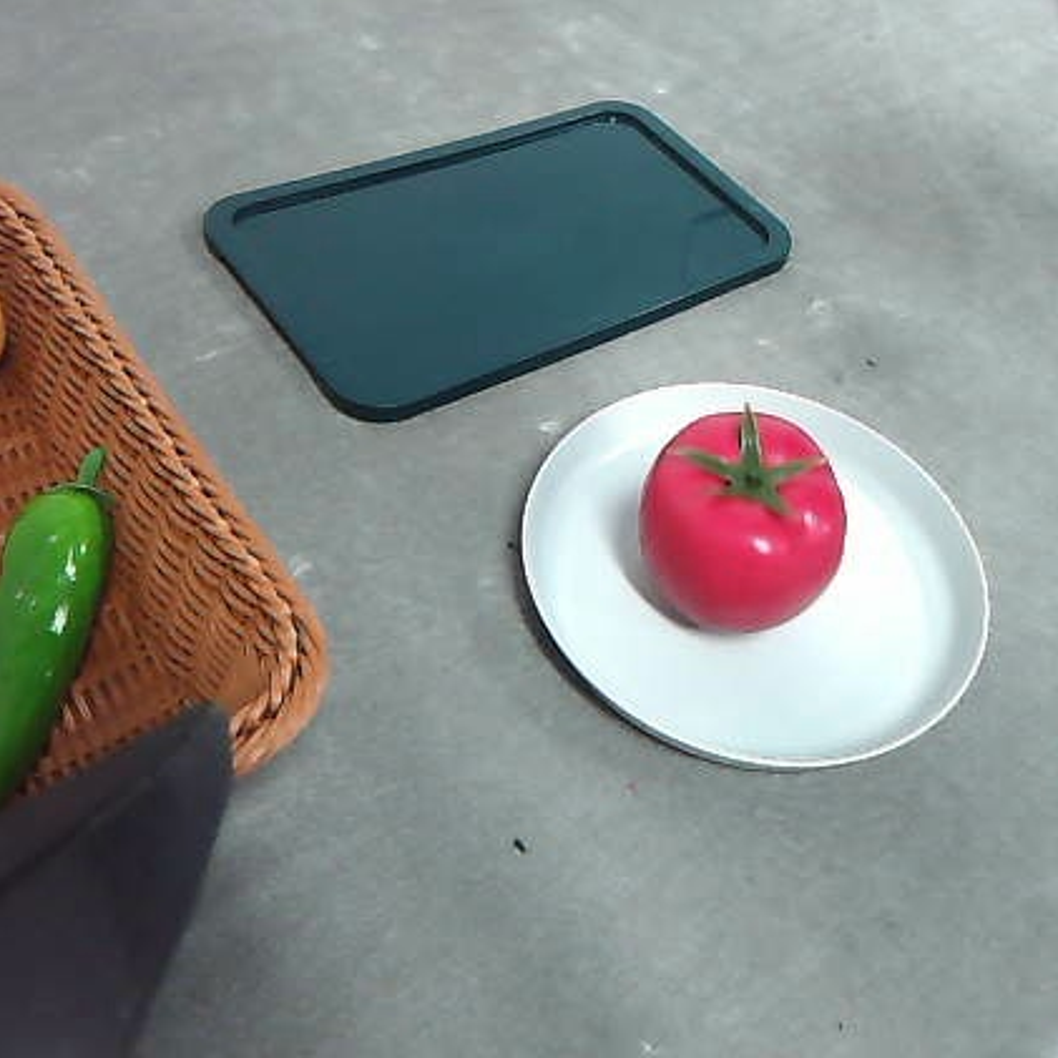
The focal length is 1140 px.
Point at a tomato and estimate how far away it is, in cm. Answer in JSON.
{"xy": [742, 511], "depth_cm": 41.4}
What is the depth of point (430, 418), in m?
0.493
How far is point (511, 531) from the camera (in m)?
0.461
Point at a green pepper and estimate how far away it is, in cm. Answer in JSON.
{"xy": [61, 541], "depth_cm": 36.9}
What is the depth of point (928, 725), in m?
0.415
